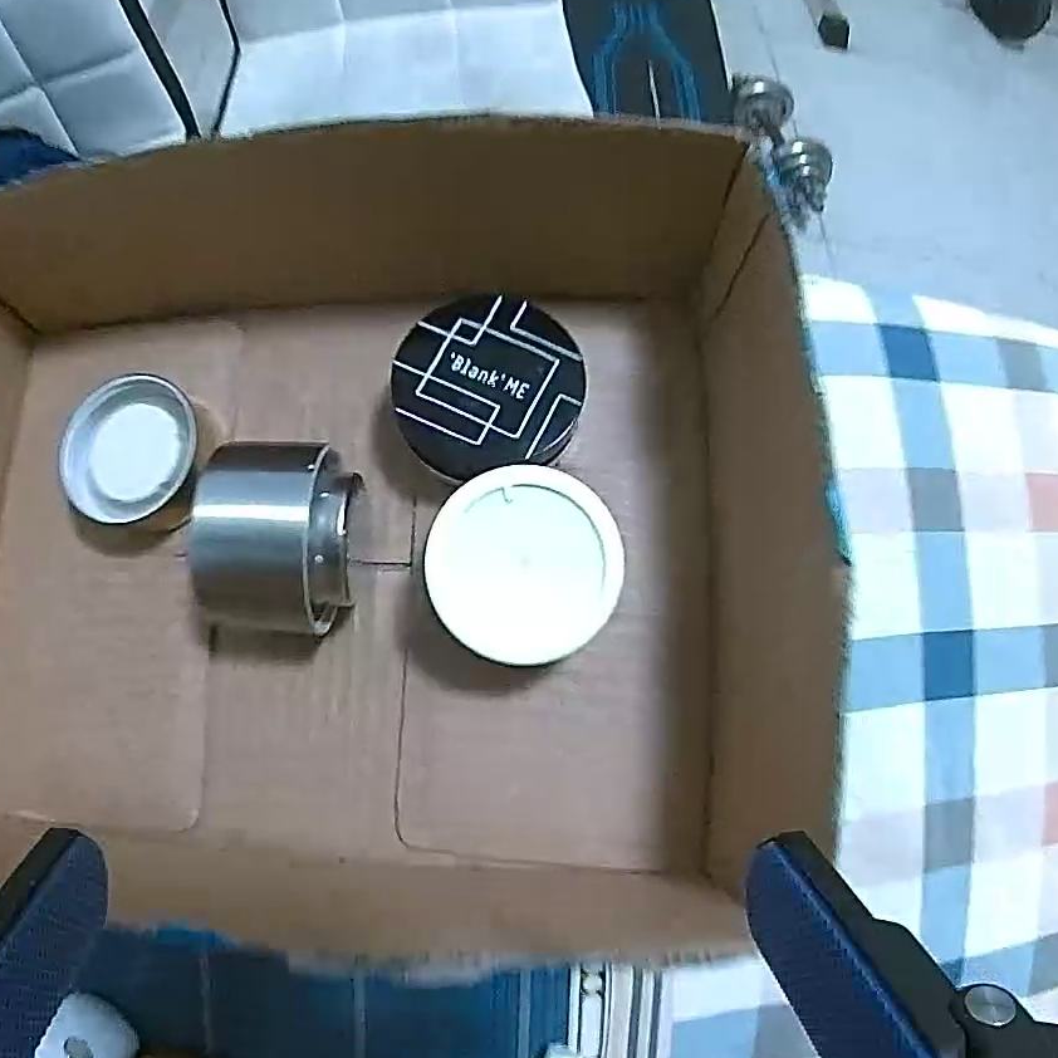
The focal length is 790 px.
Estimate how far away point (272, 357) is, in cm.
31.7
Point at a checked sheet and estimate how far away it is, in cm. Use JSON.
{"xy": [1032, 579], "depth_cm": 27.0}
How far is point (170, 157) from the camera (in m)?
0.225
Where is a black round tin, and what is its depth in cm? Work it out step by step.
Position in the image: (488, 382)
Edge pixels: (390, 404), (584, 365)
Size in the image = √((584 − 390)² + (404 − 365)²) = 198 px
Real size ≈ 7.2 cm
Distance from the camera = focal length × real size / size in the image = 790 × 7.2 / 198 = 28.7 cm
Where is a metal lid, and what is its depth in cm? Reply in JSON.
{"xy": [128, 446], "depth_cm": 29.3}
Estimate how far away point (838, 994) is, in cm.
7.5
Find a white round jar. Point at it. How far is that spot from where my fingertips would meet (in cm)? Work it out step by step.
Where the fingertips would meet: at (426, 833), depth ≈ 12.9 cm
White round jar: at (523, 563), depth ≈ 24.9 cm
Forward = object depth − fingertip depth = 24.9 − 12.9 = 12.0 cm
Right of the fingertips ≈ 3.2 cm
Down from the fingertips ≈ -5.4 cm
Straight-line distance = √(forward² + right² + down²) = √(12.0² + 3.2² + (-5.4)²) = 13.5 cm
